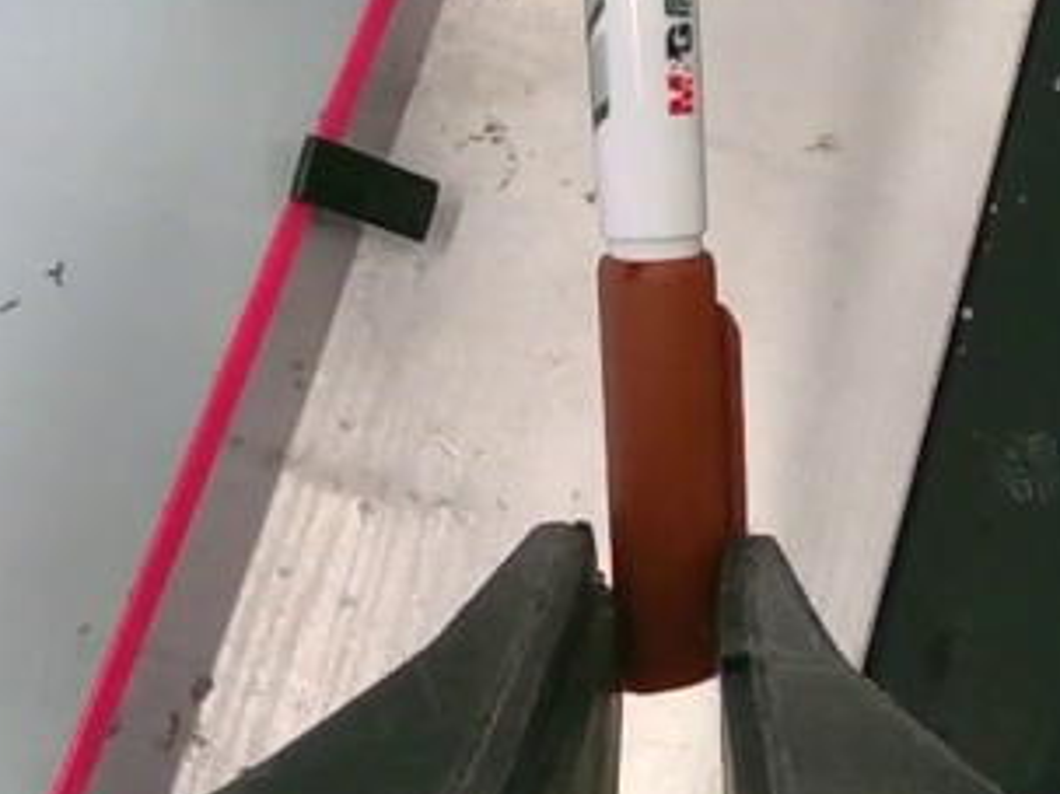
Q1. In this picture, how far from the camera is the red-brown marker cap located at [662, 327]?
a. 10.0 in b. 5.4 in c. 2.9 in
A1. b

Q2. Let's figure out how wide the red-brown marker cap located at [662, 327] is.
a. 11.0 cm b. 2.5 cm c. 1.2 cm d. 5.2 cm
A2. c

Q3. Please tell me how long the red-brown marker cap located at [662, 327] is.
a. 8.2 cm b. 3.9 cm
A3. b

